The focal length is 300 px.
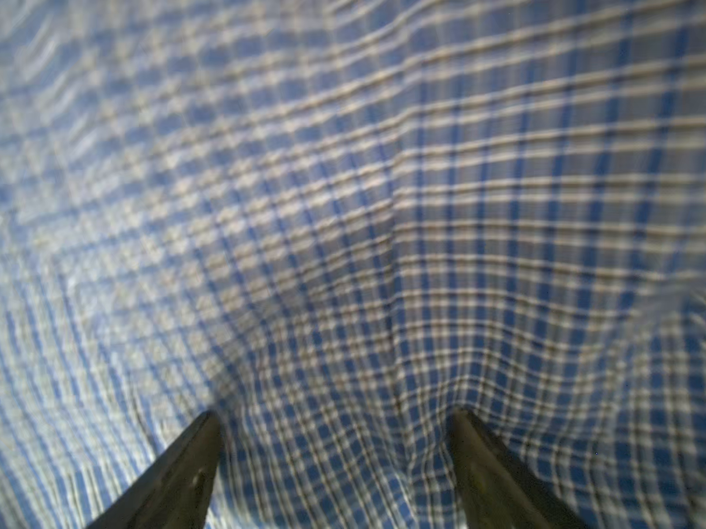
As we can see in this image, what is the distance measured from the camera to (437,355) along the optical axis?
0.092 metres

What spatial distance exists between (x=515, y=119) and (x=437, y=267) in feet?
0.126

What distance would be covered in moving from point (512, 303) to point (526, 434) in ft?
0.132

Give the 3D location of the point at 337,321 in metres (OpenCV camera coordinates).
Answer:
(-0.005, 0.016, 0.091)

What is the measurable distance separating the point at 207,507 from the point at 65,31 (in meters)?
0.121

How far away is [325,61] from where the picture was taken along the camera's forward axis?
7.0 cm

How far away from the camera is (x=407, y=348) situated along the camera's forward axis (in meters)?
0.091

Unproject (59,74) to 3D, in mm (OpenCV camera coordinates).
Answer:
(-74, -45, 71)

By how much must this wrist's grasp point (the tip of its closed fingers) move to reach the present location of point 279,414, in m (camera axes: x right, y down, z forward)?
(-0.018, -0.003, 0.001)

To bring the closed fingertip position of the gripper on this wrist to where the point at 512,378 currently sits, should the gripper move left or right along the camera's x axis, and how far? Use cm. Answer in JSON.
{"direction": "right", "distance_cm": 5.4}

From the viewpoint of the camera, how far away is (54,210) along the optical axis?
8.1 centimetres

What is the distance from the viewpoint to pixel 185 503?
0.237 feet

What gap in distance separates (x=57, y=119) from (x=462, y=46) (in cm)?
10.3

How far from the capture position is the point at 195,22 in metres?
0.068

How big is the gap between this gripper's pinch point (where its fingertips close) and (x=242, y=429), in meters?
0.031

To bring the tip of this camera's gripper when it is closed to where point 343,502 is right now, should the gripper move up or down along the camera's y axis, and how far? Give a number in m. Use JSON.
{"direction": "down", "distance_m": 0.023}

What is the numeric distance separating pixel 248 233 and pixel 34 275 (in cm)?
6.8

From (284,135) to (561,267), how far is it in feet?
0.262

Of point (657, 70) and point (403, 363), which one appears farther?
point (403, 363)

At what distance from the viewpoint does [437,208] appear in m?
0.079

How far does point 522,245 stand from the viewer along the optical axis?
0.268 feet

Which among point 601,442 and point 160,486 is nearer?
point 160,486

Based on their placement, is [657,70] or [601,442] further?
[601,442]

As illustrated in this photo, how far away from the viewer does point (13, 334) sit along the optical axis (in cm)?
8.6

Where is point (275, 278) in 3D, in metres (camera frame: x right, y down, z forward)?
(-0.023, 0.004, 0.086)
